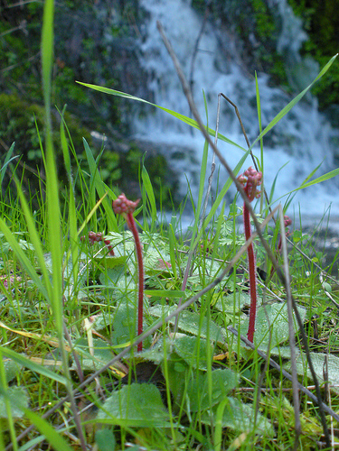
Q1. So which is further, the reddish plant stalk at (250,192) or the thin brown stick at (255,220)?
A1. The more distant is the reddish plant stalk.

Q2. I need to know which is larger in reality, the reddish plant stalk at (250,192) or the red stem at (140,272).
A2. The reddish plant stalk, at its longest.

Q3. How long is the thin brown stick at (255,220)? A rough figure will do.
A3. Somewhere around 0.22 meters.

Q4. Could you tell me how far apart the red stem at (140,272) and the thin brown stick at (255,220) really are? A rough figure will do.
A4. That's roughly 0.09 meters.

